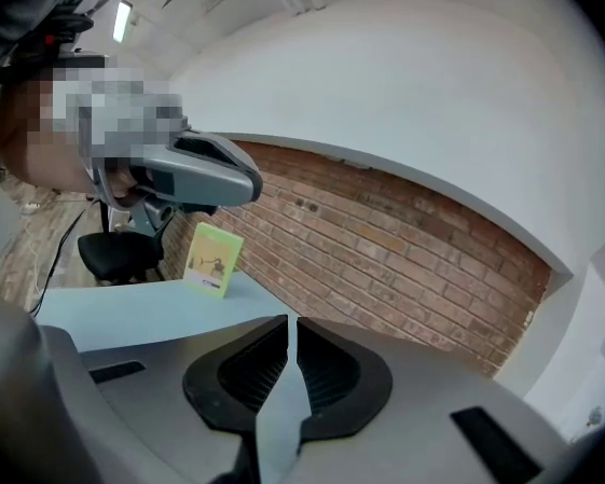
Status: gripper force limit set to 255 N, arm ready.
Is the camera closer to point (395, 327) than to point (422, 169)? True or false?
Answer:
False.
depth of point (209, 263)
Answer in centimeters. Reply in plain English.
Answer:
The camera is separated from point (209, 263) by 50.6 cm.
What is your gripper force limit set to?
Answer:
255 N.
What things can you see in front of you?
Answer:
A table, a yellow-green book or box, a chair, a brick wall and a person's arm with a handheld device.
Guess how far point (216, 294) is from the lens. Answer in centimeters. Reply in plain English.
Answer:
Point (216, 294) sits 53.8 cm from the camera.
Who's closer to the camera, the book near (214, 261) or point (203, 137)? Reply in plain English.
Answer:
Between the book near (214, 261) and point (203, 137), the lens is nearest to point (203, 137).
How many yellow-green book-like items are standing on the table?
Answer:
Just one.
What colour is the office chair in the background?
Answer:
The office chair is black.
